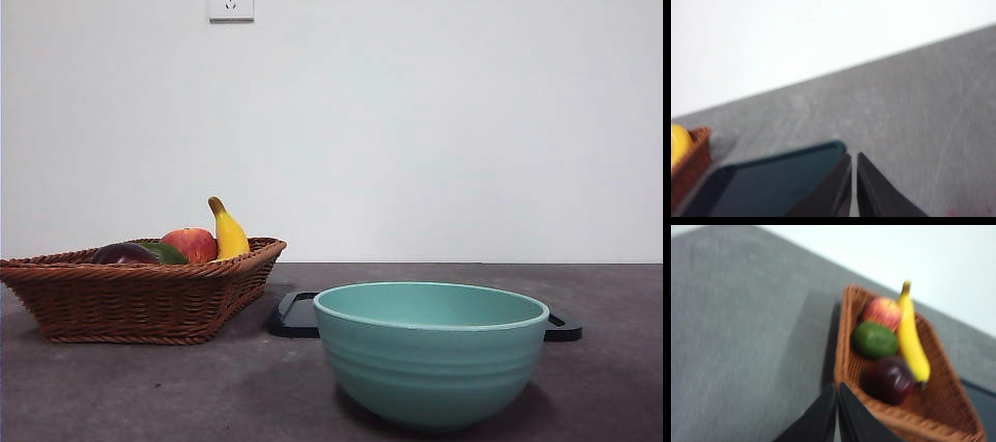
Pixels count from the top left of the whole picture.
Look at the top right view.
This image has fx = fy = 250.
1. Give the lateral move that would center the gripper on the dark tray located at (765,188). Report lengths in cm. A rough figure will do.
Close to 14 cm left.
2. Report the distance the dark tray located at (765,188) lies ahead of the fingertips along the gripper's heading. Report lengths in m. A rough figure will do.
0.21 m.
